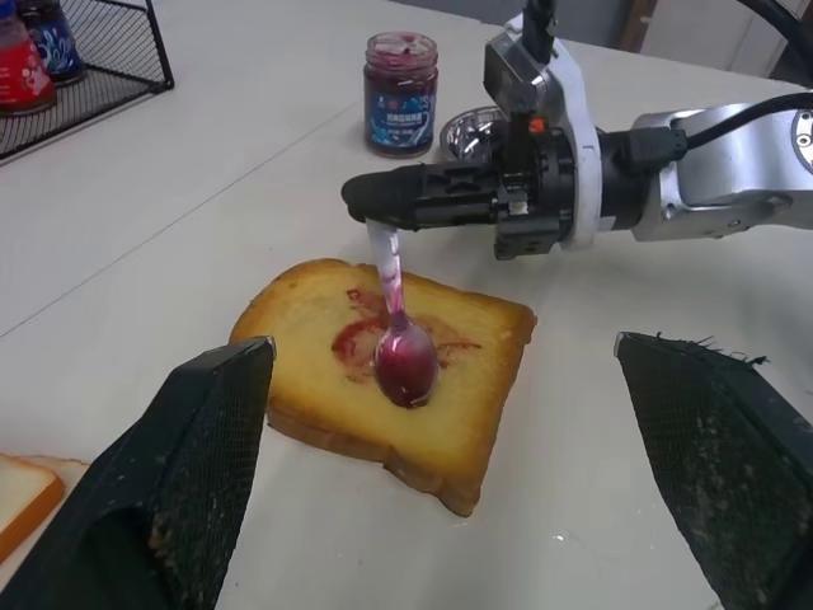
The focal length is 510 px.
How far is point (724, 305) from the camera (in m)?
0.297
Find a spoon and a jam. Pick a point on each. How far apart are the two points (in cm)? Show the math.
Spoon: pixel (404, 356), depth ≈ 20.9 cm
Jam: pixel (402, 57), depth ≈ 35.2 cm
Difference across the image ≈ 19.7 cm
Depth difference = 35.2 - 20.9 = 14.3 cm
Distance = sqrt(difference across the image^2 + depth difference^2) = sqrt(19.7^2 + 14.3^2) = 24.3 cm
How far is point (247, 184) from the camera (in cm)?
37.0
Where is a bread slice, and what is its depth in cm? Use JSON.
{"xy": [323, 311], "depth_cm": 24.7}
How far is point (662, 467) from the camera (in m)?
0.084
